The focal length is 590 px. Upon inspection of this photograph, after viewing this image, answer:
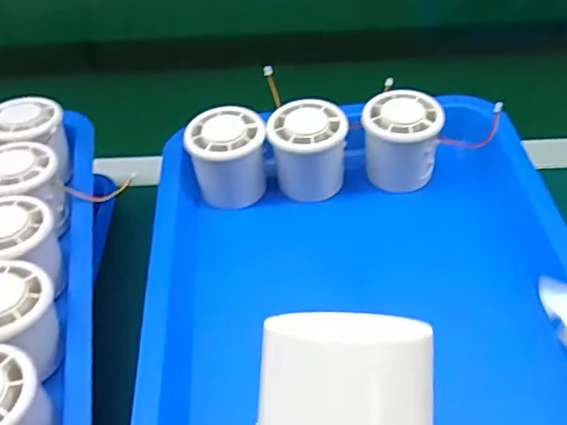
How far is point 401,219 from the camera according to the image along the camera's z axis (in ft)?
1.388

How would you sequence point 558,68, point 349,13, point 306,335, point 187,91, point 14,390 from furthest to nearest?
point 187,91, point 349,13, point 558,68, point 14,390, point 306,335

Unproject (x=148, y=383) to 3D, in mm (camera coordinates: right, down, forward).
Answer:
(-72, 91, 321)

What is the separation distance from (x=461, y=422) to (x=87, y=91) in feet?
3.532

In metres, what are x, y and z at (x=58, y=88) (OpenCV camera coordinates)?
(-0.444, -0.246, 1.190)

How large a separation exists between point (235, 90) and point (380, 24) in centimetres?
34.4

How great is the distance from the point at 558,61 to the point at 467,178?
2.193 ft

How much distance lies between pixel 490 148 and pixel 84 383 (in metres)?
0.311

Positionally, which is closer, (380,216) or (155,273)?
(155,273)

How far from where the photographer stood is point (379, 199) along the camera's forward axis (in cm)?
43.9

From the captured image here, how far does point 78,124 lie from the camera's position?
485mm

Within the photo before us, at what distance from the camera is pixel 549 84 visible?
0.993 m

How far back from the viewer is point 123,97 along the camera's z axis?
1.259 meters

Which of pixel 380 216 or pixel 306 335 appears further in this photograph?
pixel 380 216

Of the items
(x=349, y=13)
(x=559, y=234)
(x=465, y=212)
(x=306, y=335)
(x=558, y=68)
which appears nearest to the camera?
(x=306, y=335)

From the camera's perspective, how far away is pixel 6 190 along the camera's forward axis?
0.400 meters

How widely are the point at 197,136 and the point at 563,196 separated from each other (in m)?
0.432

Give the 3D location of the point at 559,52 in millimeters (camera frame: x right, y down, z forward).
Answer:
(452, -261, 958)

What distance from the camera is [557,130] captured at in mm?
1030

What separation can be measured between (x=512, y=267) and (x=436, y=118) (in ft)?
0.384

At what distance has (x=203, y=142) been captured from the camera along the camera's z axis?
16.52 inches

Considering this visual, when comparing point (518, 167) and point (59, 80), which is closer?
point (518, 167)

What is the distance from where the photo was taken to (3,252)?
36.1 cm
